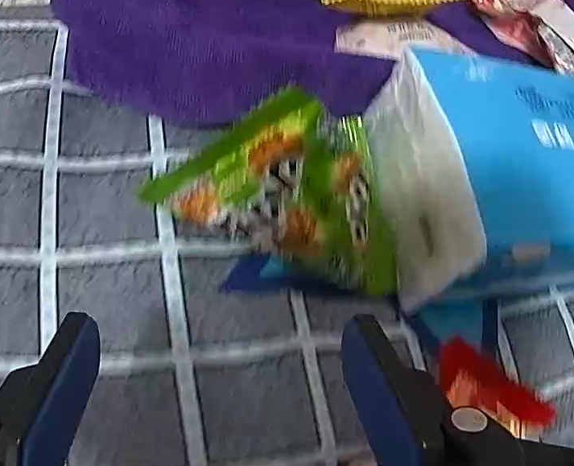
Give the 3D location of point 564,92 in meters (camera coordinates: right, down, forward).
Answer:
(0.122, -0.057, 0.183)

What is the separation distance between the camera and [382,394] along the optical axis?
0.091 metres

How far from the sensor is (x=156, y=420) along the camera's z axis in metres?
0.140

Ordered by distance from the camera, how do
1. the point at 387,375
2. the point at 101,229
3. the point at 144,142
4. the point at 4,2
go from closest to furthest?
1. the point at 387,375
2. the point at 101,229
3. the point at 144,142
4. the point at 4,2

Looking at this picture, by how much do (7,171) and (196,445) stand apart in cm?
12.0

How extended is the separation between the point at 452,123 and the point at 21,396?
145 mm

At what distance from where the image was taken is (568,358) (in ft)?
0.626

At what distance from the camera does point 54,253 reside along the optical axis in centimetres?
15.7

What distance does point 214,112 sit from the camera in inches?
7.44

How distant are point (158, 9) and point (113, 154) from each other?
0.060 meters

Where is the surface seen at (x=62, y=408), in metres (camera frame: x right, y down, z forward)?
(-0.041, 0.034, 0.082)

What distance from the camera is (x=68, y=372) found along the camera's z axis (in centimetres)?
8.7

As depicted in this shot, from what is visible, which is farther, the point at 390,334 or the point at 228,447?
the point at 390,334

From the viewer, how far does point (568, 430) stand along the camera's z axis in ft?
0.568

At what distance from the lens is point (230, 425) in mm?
146

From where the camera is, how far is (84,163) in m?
0.177

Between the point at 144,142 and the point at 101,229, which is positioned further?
the point at 144,142

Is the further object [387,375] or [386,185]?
[386,185]

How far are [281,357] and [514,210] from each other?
0.089m

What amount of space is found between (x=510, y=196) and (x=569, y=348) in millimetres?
97

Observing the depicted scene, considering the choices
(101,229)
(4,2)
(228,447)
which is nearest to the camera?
(228,447)

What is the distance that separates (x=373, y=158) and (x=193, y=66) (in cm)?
8.3

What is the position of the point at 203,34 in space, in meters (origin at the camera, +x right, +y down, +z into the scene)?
(-0.030, -0.074, 0.172)
